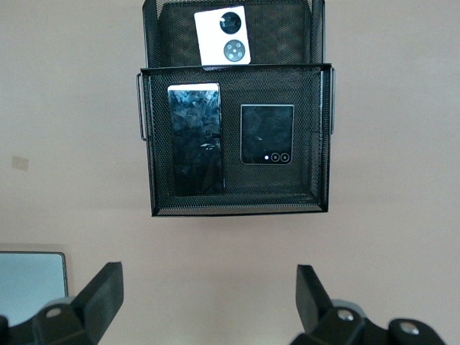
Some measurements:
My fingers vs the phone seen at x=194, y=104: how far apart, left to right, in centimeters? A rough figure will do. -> 4 cm left or so.
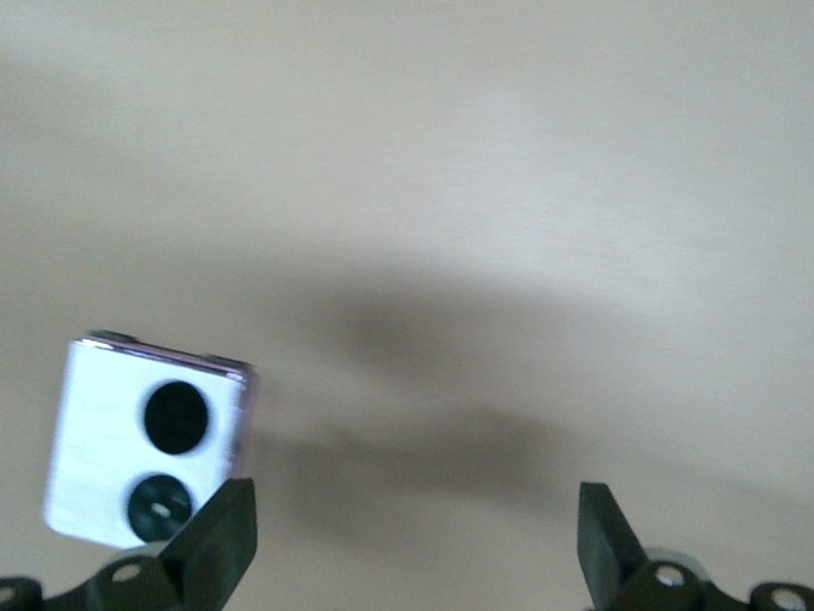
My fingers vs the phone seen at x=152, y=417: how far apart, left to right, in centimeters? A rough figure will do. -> 11 cm left or so.
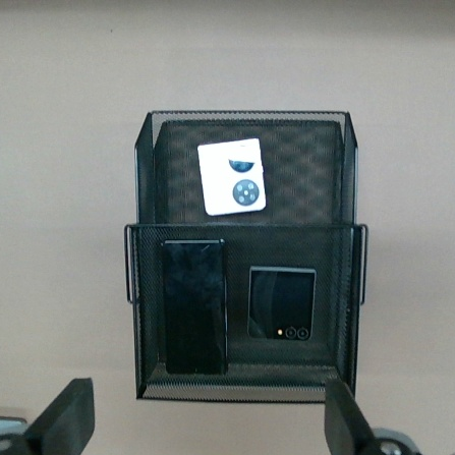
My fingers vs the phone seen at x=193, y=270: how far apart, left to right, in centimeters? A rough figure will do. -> 4 cm left or so.
